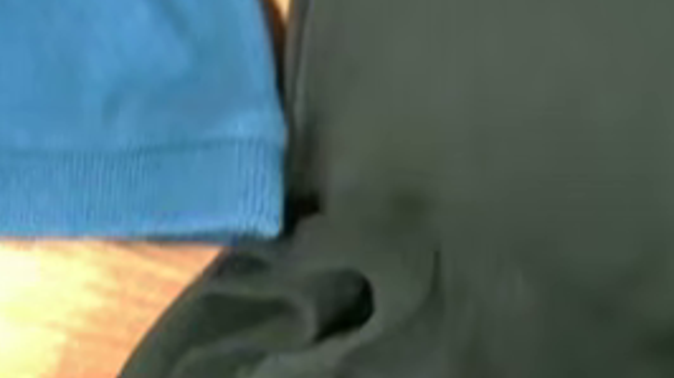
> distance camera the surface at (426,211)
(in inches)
7.9 in.
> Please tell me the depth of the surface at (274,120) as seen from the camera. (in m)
0.165 m.
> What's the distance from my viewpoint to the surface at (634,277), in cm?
21.0 cm.
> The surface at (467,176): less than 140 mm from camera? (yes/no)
No.
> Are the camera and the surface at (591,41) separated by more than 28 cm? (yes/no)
No.
